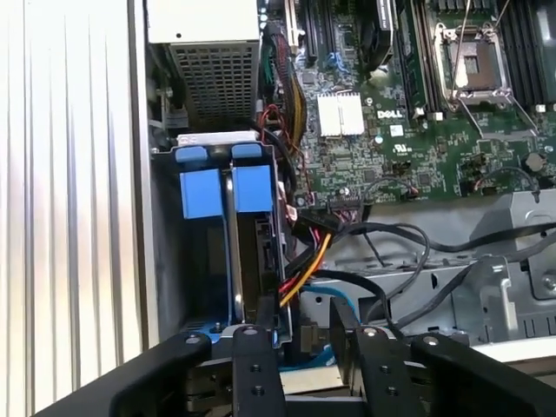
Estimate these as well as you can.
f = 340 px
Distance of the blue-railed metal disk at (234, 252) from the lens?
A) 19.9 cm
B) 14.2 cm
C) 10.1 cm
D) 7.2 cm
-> A)
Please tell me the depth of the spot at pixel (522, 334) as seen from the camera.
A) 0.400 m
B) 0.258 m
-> B)
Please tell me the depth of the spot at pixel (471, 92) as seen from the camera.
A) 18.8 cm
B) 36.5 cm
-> B)
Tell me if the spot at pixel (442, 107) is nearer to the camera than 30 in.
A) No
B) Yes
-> B)
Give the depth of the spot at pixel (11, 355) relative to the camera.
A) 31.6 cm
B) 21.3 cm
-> A)
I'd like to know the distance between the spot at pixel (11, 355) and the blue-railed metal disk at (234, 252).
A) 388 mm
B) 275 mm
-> B)
